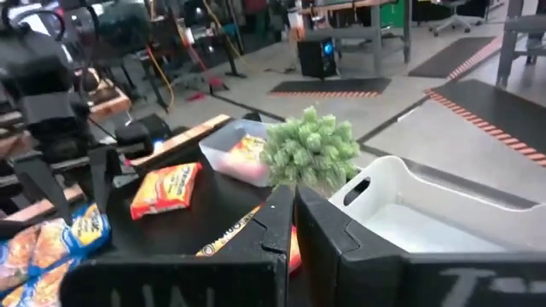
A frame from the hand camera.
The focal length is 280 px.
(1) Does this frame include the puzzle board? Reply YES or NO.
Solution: NO
